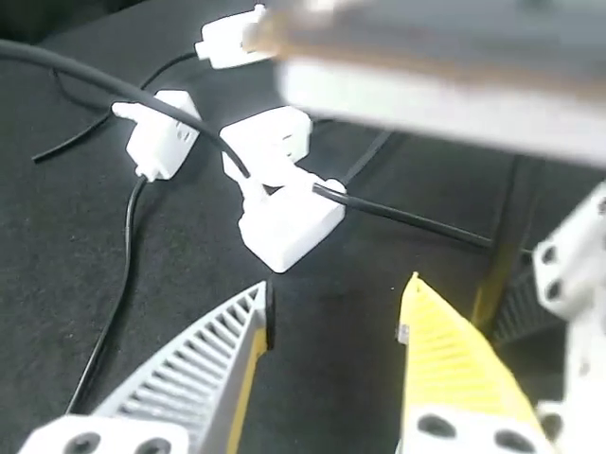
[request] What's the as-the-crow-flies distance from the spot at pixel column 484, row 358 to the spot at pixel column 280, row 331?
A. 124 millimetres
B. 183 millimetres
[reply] A. 124 millimetres
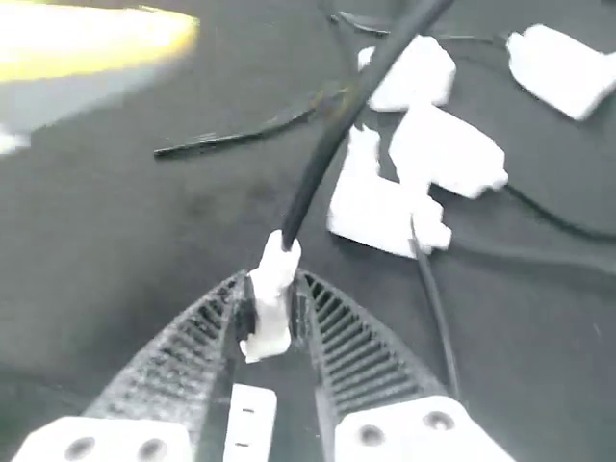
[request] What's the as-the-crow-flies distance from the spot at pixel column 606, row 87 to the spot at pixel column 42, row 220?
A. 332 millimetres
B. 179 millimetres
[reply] A. 332 millimetres
